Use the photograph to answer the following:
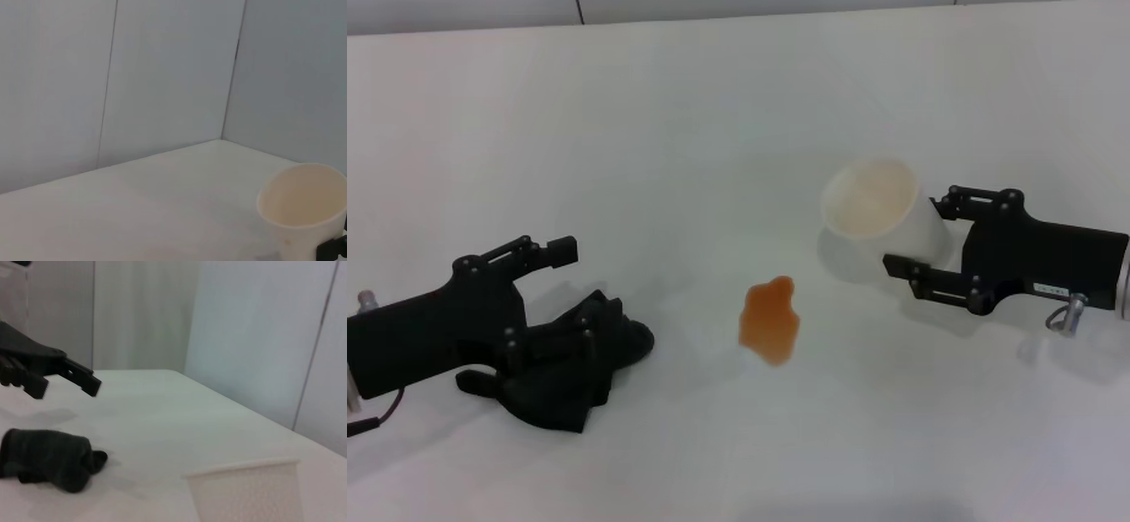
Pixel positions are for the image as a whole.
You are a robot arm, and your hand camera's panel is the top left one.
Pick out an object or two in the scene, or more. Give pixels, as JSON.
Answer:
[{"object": "cup", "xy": [307, 215]}]

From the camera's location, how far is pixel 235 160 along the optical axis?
0.81 meters

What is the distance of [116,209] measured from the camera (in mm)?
514

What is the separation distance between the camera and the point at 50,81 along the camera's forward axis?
20.88 inches

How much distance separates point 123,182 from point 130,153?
4.08 inches

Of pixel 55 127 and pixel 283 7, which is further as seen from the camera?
pixel 283 7

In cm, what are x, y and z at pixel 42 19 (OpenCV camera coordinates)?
(-14.6, -12.4, 49.8)

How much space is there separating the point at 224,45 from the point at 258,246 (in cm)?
46.1

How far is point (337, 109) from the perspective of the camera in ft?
2.63

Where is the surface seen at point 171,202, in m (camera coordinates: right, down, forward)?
(-0.003, 0.093, 0.563)

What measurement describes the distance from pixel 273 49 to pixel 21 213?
0.58 meters

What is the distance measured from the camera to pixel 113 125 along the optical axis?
2.113ft

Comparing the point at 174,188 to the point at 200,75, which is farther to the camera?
the point at 200,75

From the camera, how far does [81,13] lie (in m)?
0.54

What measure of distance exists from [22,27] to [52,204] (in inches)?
7.69

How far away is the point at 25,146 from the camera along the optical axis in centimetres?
52.7

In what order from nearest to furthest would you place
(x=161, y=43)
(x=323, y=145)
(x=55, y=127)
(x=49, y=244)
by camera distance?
(x=49, y=244) → (x=55, y=127) → (x=161, y=43) → (x=323, y=145)

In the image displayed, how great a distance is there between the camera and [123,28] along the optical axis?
60.4 centimetres
